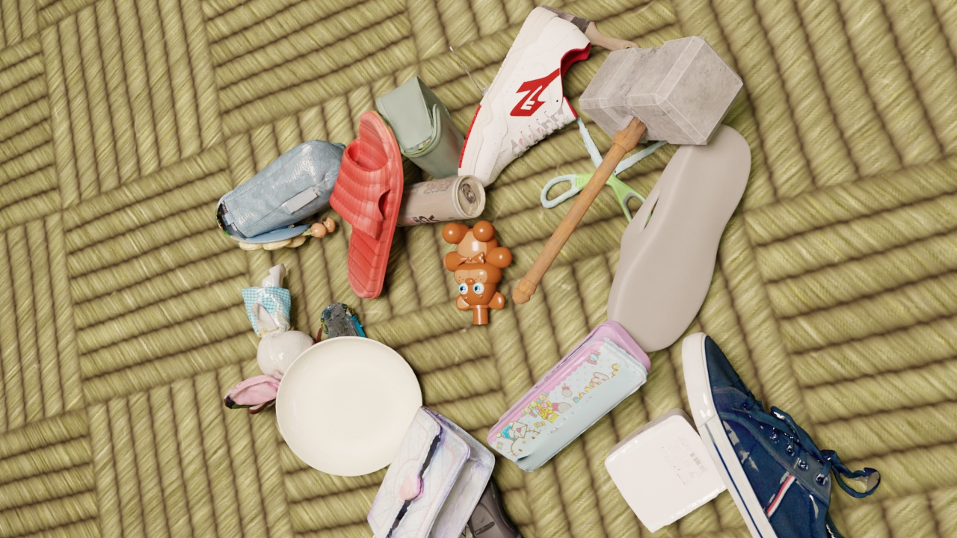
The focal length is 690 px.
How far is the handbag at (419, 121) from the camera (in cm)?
87.0
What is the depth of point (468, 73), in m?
0.819
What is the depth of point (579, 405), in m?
0.737
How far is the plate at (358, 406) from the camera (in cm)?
87.9
